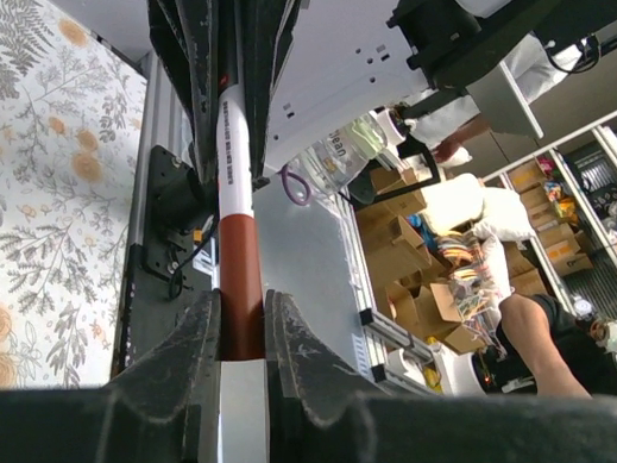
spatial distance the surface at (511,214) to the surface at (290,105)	351.6 cm
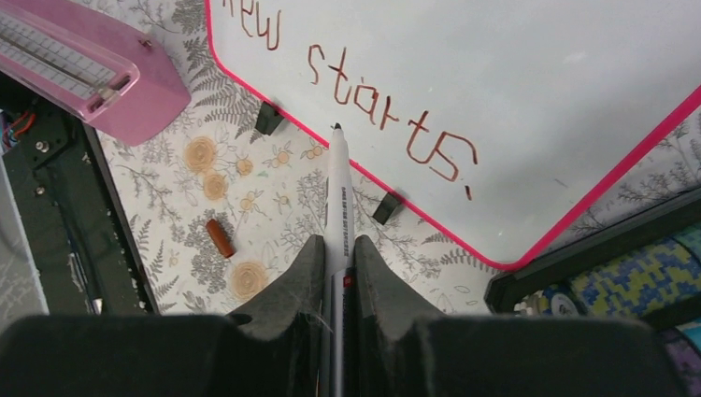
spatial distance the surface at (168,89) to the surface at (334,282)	37.9 cm
